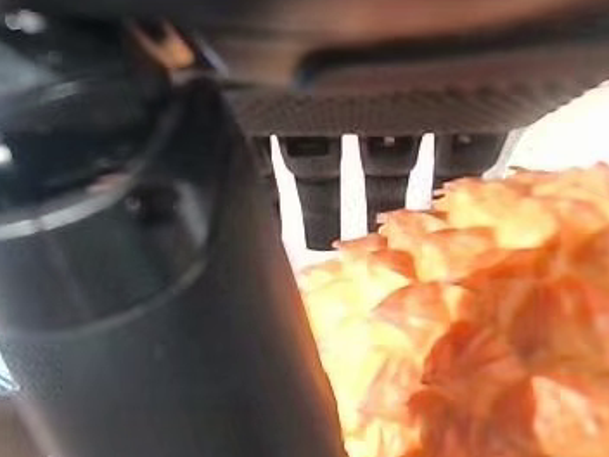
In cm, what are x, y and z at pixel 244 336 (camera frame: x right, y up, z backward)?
(-0.7, -1.3, -6.3)

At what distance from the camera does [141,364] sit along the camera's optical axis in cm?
5.7

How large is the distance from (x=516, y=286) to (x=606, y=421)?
0.032 metres

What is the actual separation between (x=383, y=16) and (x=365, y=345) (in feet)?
0.242

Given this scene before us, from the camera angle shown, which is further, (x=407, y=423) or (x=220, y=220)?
(x=407, y=423)

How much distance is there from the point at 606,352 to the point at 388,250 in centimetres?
5.5

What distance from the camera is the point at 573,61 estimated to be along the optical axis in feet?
0.211

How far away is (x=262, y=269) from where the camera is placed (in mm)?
65

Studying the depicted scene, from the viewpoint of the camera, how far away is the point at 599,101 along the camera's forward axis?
37.9cm

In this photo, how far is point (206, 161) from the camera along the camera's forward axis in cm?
5.9

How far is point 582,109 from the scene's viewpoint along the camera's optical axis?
0.392 m

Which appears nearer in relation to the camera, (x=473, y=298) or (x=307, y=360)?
(x=307, y=360)

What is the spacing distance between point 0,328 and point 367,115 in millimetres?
56

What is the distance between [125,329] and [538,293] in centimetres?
8.7

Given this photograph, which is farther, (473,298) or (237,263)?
(473,298)

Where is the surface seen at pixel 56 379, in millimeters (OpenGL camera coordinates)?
(-28, -17, -59)

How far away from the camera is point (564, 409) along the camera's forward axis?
0.102 m

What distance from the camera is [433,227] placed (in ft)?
0.414

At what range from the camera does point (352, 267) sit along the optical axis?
134 millimetres

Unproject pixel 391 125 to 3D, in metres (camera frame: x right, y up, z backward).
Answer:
(0.014, 0.017, -0.089)

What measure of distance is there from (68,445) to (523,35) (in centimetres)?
7.1
